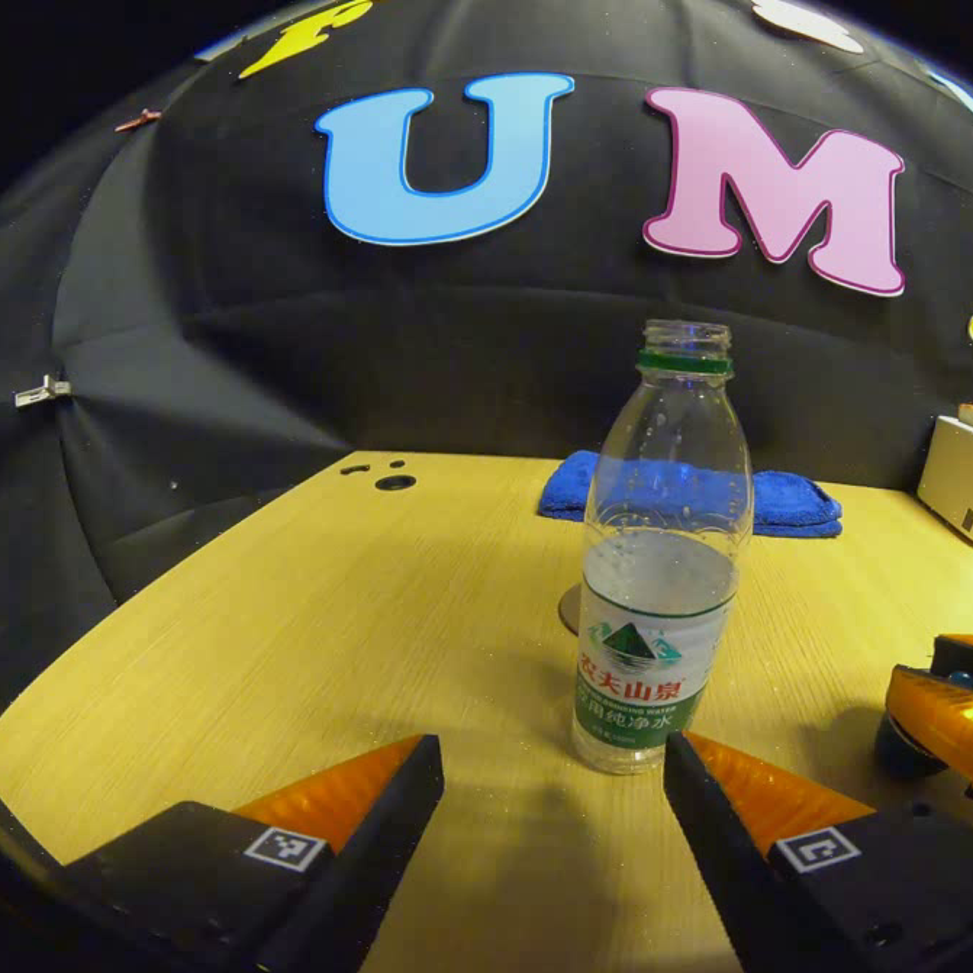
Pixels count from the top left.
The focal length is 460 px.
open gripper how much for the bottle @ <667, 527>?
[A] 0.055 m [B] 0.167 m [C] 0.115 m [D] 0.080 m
A
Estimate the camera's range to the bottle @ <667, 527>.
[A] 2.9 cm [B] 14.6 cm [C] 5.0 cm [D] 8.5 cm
B
